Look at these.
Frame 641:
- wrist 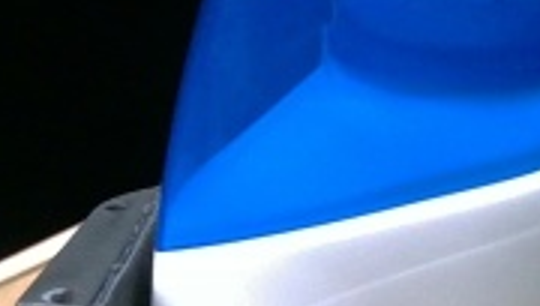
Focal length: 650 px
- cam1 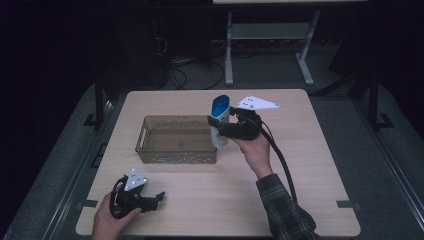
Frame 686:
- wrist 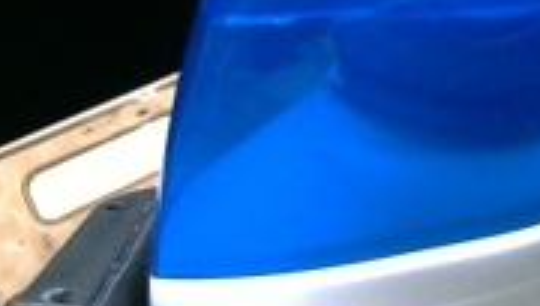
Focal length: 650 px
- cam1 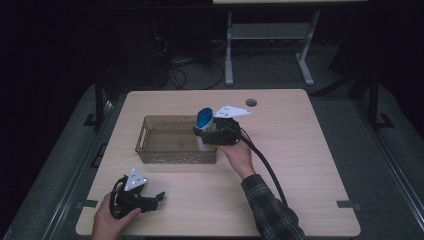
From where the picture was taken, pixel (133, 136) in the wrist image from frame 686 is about 17 in away.
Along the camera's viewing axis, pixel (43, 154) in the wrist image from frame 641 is 35 in out.
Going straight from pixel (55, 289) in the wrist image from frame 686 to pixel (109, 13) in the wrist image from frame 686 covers 32 in.
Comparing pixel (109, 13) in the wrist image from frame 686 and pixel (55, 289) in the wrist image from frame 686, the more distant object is pixel (109, 13) in the wrist image from frame 686.
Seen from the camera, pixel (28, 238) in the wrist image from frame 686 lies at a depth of 12 in.
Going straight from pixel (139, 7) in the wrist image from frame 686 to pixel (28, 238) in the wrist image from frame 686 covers 24 in.
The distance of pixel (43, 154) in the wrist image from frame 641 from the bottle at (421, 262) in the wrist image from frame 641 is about 35 in.
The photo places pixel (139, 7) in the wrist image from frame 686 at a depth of 34 in.
